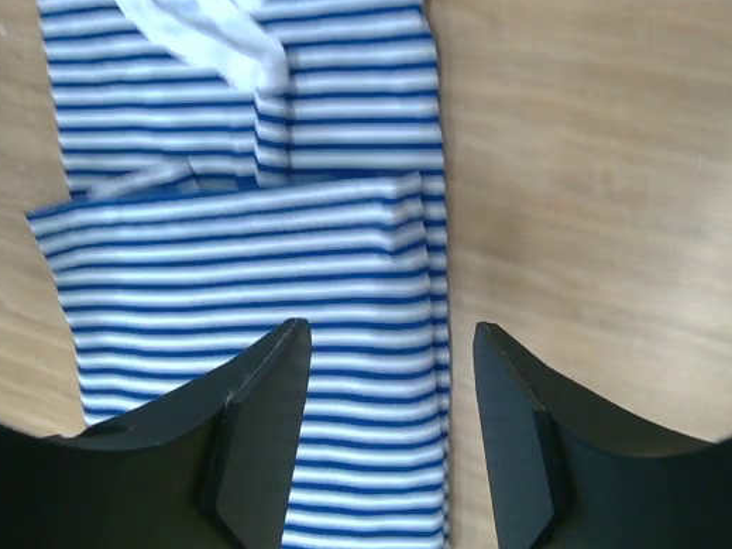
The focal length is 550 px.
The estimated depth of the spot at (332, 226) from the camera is 0.209 m.
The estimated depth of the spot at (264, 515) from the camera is 0.101 m.
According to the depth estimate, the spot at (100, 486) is 0.052 m from the camera.
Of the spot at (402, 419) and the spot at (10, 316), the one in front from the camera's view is the spot at (402, 419).
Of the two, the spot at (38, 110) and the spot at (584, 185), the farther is the spot at (38, 110).
